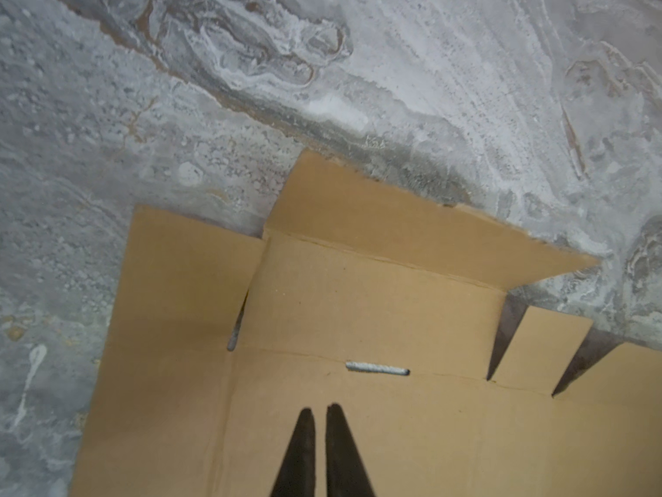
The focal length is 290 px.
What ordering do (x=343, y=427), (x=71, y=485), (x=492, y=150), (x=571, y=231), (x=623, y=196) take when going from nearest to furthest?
(x=343, y=427), (x=71, y=485), (x=492, y=150), (x=571, y=231), (x=623, y=196)

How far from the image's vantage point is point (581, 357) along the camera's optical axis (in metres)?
0.217

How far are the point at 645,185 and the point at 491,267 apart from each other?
0.217 m

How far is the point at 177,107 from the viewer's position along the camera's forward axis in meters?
0.129

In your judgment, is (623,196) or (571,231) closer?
(571,231)

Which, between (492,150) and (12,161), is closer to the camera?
(12,161)

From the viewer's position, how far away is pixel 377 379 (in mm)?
155

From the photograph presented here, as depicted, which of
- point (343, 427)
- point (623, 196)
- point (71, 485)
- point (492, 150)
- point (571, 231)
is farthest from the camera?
point (623, 196)

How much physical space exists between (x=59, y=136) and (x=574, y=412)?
1.066 ft

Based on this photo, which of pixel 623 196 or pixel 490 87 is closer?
pixel 490 87

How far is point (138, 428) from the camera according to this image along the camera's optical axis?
112 millimetres

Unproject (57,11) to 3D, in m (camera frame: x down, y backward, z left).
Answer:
(-0.088, -0.115, 0.109)

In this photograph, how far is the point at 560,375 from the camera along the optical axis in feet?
0.617

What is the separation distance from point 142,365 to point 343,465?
0.294ft

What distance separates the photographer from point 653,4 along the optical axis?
0.273 m

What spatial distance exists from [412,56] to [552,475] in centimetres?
26.7

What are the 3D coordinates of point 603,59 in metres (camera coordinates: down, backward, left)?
(-0.139, -0.244, -0.214)

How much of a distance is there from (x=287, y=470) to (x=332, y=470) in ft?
0.034

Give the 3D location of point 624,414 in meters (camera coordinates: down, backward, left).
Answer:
(0.117, -0.225, -0.220)

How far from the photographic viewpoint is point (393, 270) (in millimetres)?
155

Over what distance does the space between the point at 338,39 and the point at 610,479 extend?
336 mm

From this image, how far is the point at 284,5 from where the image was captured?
0.491ft

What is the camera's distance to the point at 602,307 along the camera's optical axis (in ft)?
0.746
